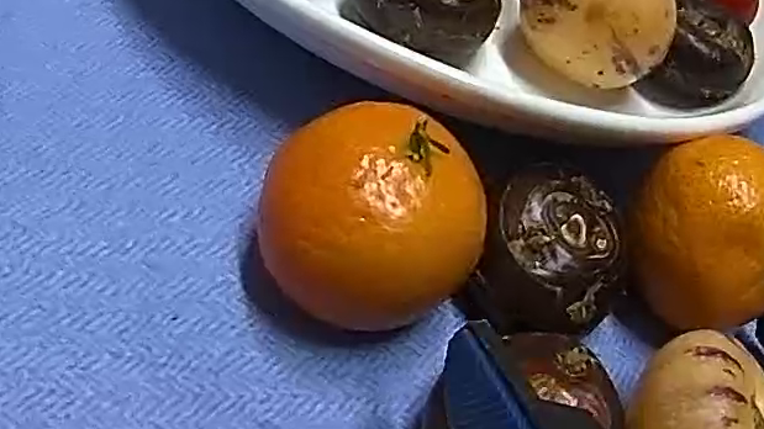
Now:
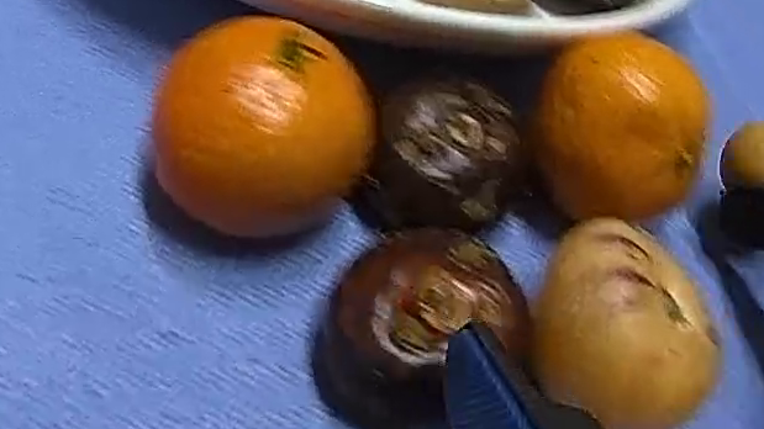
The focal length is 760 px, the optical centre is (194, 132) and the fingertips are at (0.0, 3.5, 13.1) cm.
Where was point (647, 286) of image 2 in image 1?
[741, 402]
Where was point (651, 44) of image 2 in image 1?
[751, 147]
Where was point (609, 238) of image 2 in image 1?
[707, 352]
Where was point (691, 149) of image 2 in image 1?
out of view
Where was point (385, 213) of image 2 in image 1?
[492, 313]
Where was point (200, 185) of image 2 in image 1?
[316, 279]
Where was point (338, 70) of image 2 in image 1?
[460, 166]
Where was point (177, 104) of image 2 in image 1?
[293, 191]
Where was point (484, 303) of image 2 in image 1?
[585, 411]
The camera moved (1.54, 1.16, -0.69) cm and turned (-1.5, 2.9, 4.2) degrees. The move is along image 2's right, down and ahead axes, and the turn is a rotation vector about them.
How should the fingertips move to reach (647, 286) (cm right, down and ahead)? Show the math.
In image 1: (741, 402)
Lens distortion: too large to triangulate
Depth ≈ 12.1 cm
Right of the camera ≈ 8.4 cm
Down from the camera ≈ 2.9 cm
Offset = (right, down, depth) − fingertips = (8.4, 2.9, 12.1) − (0.0, 3.5, 13.1) = (8.4, -0.6, -1.0) cm
Between the fingers? no
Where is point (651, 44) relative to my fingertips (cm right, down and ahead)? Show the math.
In image 1: (751, 147)
Lens distortion: too large to triangulate
Depth ≈ 15.5 cm
Right of the camera ≈ 10.8 cm
Down from the camera ≈ -2.1 cm
Offset = (right, down, depth) − fingertips = (10.8, -2.1, 15.5) − (0.0, 3.5, 13.1) = (10.8, -5.6, 2.4) cm
Between the fingers? no
